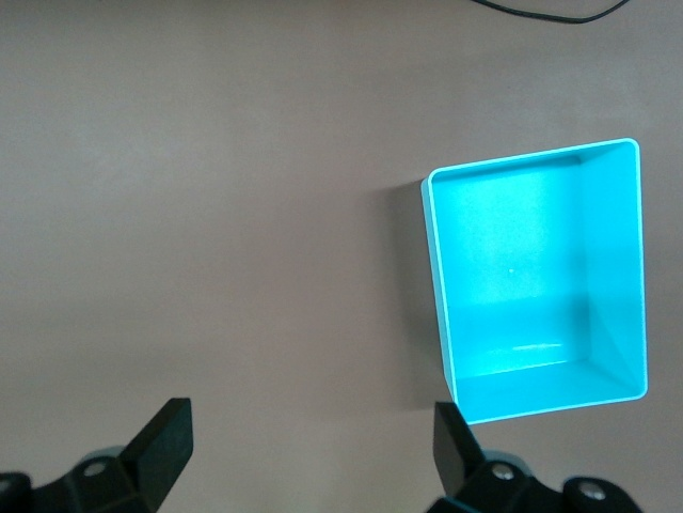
How far off is the spot at pixel [419, 206] from whoever took this picture? Tell me briefly. -> 57.5 cm from the camera.
From this vantage point, how far off is the spot at pixel [517, 393]? Tell me briefly. -> Somewhere near 56.1 cm.
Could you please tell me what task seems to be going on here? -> Possibly reaching toward a blue container
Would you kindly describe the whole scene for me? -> A bright blue, rectangular open-topped container sits on a plain grayish-brown surface, toward the right of the view. Two black gripper fingers reach in from the bottom edge, and part of a dark cable is visible at the top right.
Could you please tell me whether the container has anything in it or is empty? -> It looks empty.
How far is the spot at pixel [32, 381] away from the bin at [523, 268]? Tell me briefly. -> Around 74.4 cm.
What is the depth value of the bin at [523, 268]? Tell me briefly. -> Roughly 59.1 cm from the viewpoint.
